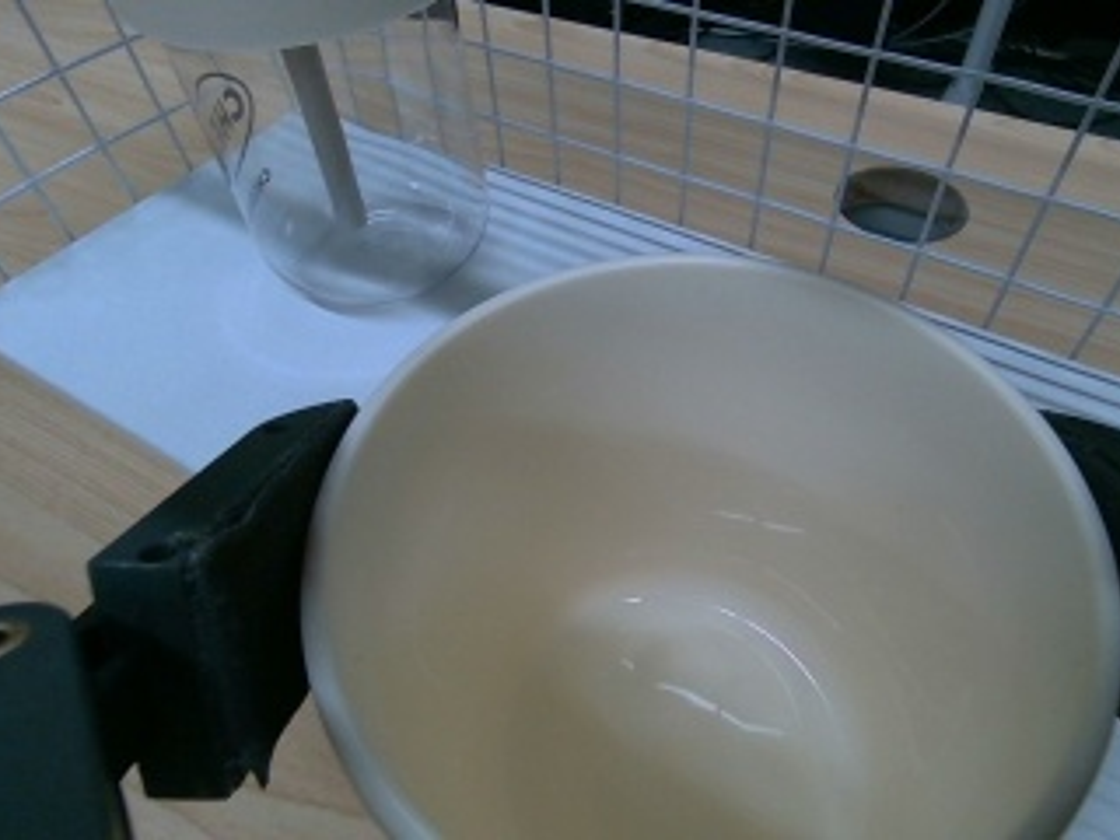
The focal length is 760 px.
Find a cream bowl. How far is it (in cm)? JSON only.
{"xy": [712, 603], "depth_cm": 12.1}
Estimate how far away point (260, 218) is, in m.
0.21
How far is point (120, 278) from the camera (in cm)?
24.7
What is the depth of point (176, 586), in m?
0.06
